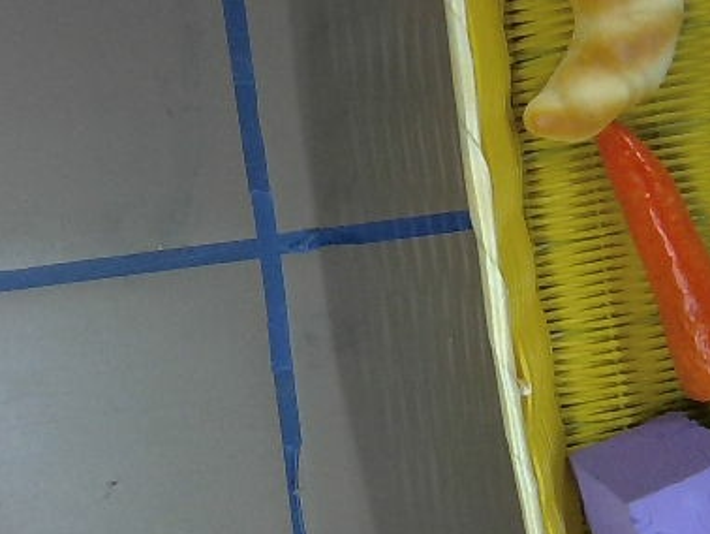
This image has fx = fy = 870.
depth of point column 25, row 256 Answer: Estimated at 0.403 m.
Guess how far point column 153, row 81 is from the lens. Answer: Somewhere near 0.397 m.
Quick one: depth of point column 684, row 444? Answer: About 0.399 m from the camera.
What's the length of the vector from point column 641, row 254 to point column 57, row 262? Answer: Around 0.272 m, point to point.
